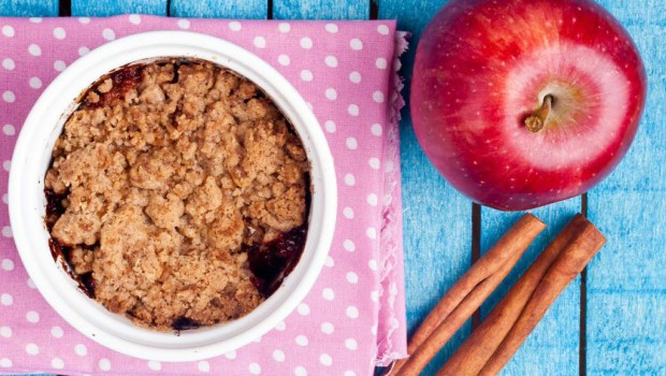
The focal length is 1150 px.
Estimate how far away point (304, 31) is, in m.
0.381
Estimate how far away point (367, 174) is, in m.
0.383
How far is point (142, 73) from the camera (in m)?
0.351
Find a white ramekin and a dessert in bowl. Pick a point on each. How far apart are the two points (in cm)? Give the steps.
White ramekin: at (34, 199), depth ≈ 34.7 cm
Dessert in bowl: at (171, 196), depth ≈ 34.8 cm
Offset in the image plane ≈ 4.1 cm
Depth offset = 34.8 - 34.7 = 0.1 cm
Distance = √(offset in the image plane² + depth offset²) = √(4.1² + 0.1²) = 4.1 cm
